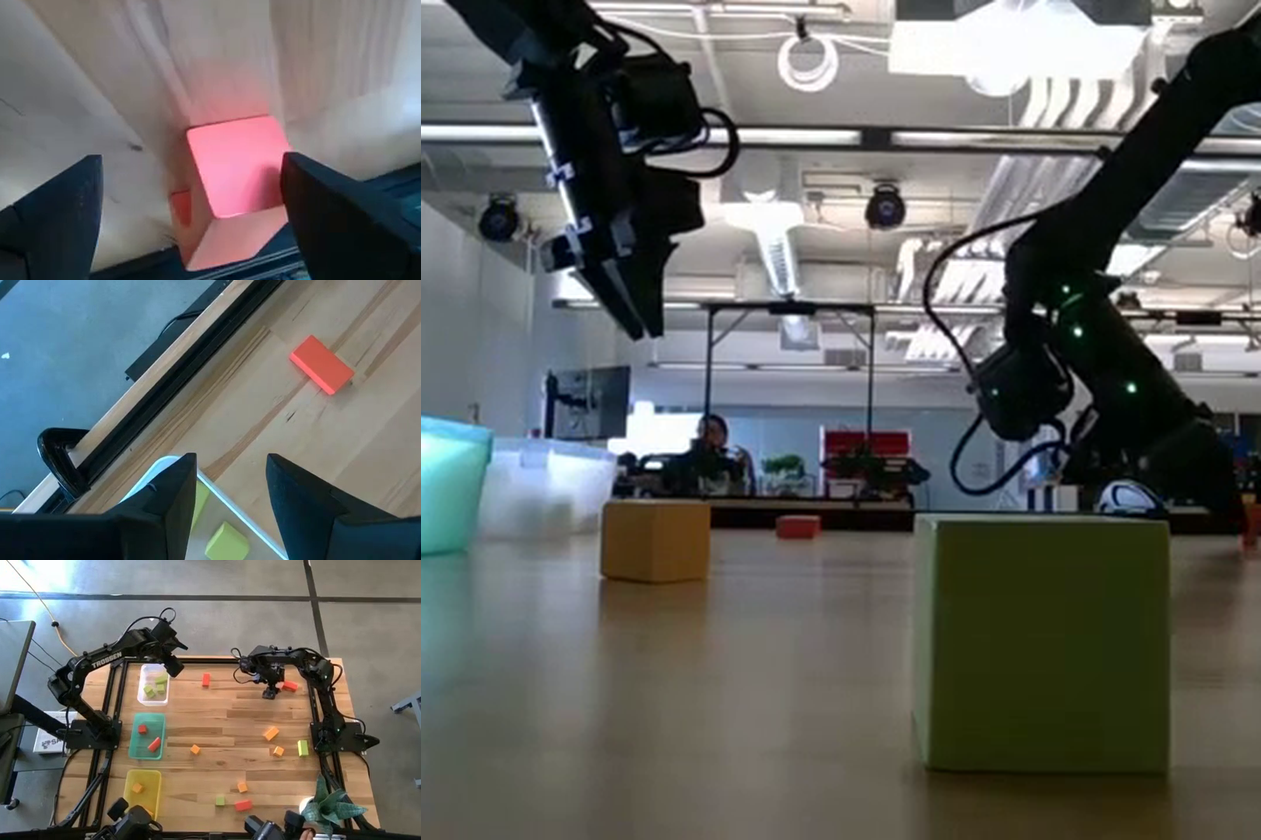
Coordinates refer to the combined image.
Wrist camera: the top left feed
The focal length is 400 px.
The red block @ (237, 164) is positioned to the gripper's right.
